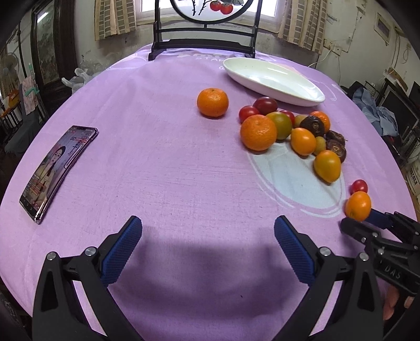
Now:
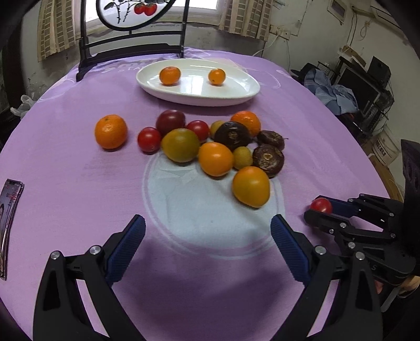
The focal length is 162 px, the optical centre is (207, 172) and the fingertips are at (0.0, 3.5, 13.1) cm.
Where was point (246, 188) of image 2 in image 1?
[327, 164]
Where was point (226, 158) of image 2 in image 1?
[313, 141]
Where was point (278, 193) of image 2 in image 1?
[341, 179]
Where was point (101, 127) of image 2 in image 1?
[208, 96]
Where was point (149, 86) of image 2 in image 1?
[239, 74]
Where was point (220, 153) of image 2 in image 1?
[309, 137]
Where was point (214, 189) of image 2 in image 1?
[301, 164]
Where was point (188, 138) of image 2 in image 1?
[286, 120]
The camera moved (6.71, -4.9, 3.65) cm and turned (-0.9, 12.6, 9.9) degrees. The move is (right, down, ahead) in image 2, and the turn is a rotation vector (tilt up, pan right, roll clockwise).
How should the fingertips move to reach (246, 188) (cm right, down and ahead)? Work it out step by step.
Match in image 1: (327, 164)
Lens distortion: too large to triangulate
Depth: about 14.6 cm
Right of the camera = (x - centre x) * depth / focal length = (246 - 207) * 14.6 / 162 = 3.5 cm
Down from the camera = (y - centre y) * depth / focal length = (188 - 172) * 14.6 / 162 = 1.4 cm
From the fingertips = (right, down, depth) - fingertips = (3.5, 1.4, 14.6) - (0.0, 3.5, 13.1) = (3.5, -2.1, 1.5) cm
Between the fingers? no
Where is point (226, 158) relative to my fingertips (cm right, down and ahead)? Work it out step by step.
Match in image 1: (313, 141)
Lens distortion: too large to triangulate
Depth: about 16.5 cm
Right of the camera = (x - centre x) * depth / focal length = (226 - 207) * 16.5 / 162 = 1.9 cm
Down from the camera = (y - centre y) * depth / focal length = (158 - 172) * 16.5 / 162 = -1.4 cm
From the fingertips = (right, down, depth) - fingertips = (1.9, -1.4, 16.5) - (0.0, 3.5, 13.1) = (1.9, -4.9, 3.4) cm
Between the fingers? no
